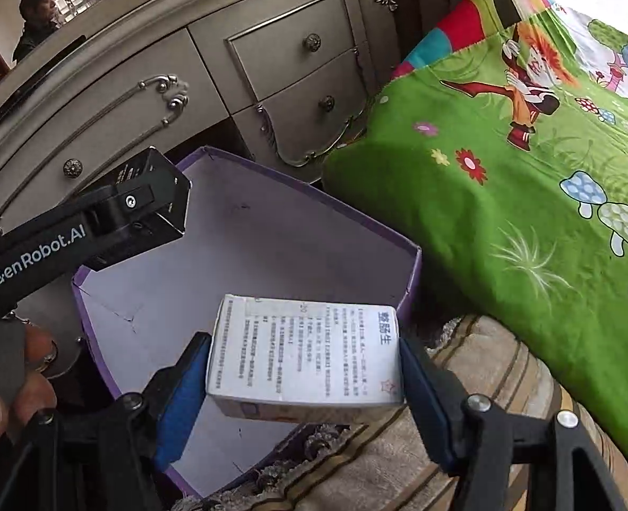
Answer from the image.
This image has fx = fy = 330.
Is the surface at [426, 503] nearer than 40 millimetres to the camera or not?
No.

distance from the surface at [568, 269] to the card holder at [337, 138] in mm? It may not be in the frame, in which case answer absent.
absent

